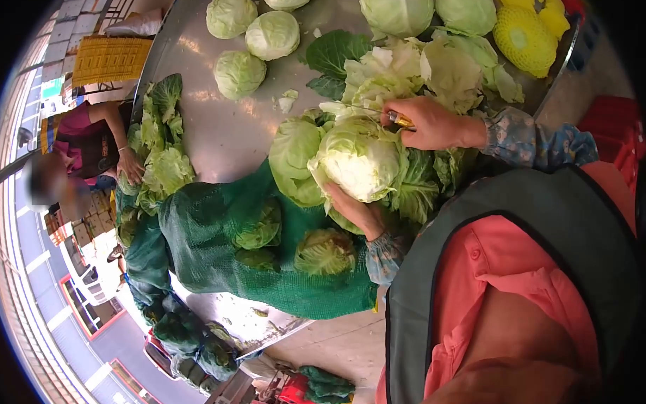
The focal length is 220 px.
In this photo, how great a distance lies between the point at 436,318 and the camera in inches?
7.19

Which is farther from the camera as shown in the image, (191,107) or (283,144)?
(191,107)

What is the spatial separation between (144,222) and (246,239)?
0.736m

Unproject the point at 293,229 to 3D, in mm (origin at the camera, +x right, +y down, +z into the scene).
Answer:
(-86, 80, 633)

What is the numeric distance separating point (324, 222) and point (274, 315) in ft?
1.756

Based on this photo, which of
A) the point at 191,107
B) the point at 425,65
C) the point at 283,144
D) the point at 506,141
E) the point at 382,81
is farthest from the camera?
the point at 191,107

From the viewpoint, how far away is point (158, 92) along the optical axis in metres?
0.622

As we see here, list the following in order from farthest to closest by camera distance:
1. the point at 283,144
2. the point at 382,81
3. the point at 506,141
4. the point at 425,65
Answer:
the point at 283,144 → the point at 382,81 → the point at 425,65 → the point at 506,141

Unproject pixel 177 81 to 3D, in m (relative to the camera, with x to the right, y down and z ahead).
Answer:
(-0.557, -0.465, 0.601)

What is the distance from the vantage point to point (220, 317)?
1.053m

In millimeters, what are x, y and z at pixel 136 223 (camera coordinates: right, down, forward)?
(-900, 99, 759)

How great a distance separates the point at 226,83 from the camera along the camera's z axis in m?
0.423

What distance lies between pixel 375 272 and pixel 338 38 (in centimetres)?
47.8

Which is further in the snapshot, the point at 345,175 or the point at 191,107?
the point at 191,107

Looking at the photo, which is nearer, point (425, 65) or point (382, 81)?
point (425, 65)

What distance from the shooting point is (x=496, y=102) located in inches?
12.80

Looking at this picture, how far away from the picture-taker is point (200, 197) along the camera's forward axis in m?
0.435

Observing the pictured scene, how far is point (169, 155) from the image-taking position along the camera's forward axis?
67.9 cm

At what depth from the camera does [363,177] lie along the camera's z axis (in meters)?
0.345

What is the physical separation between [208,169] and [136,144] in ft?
2.064

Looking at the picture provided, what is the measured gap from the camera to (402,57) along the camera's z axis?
30.8cm

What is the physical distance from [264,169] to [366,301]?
0.389m

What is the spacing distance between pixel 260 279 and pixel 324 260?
5.70 inches
